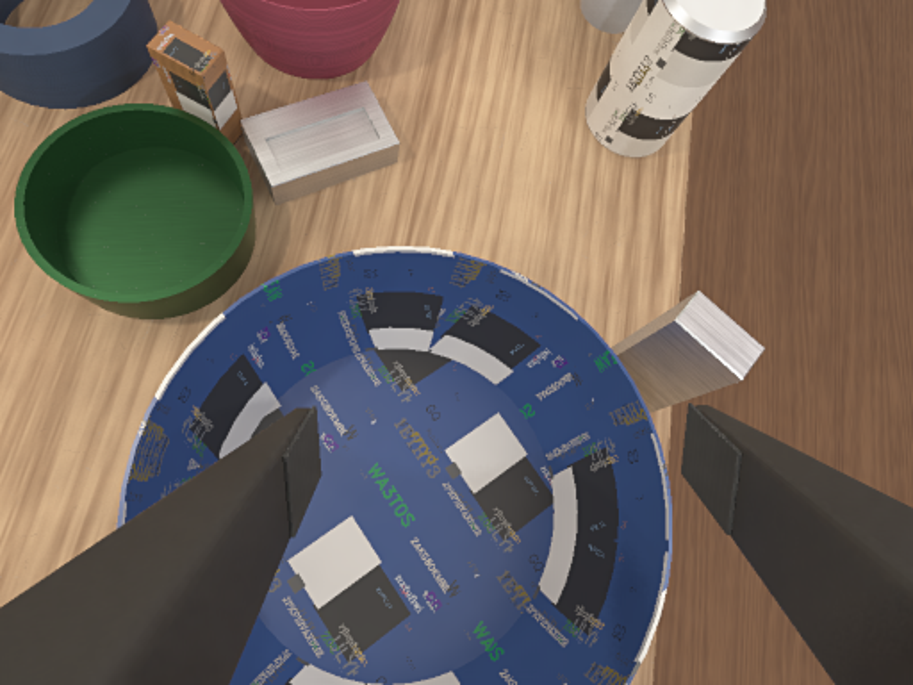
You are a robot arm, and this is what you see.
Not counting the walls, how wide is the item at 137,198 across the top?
11.3 centimeters
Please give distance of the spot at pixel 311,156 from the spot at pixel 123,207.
11.7 centimeters
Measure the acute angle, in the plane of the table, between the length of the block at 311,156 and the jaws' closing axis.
27 degrees
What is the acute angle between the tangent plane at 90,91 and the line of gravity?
0 degrees
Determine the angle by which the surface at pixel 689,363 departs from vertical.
0 degrees
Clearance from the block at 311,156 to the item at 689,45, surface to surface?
14.4 centimeters
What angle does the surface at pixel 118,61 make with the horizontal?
90 degrees
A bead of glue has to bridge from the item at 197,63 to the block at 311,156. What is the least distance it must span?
0.4 centimeters
